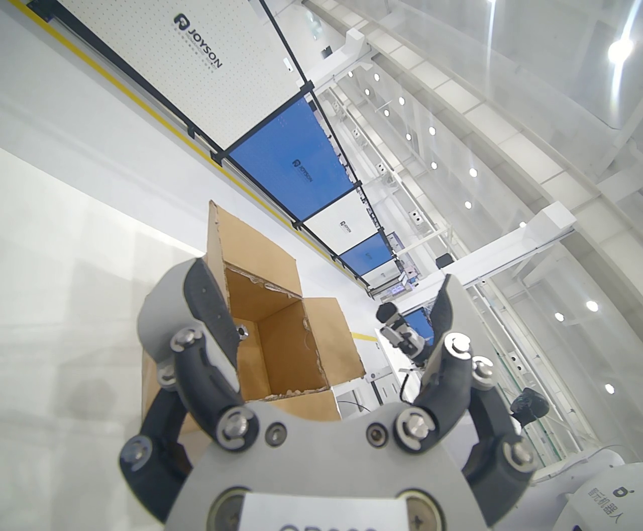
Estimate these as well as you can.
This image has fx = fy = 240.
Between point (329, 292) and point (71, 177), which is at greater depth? Point (329, 292)
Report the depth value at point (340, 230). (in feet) 13.0 feet
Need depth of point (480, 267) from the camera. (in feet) 15.9 feet
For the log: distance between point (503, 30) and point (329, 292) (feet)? 17.5 feet
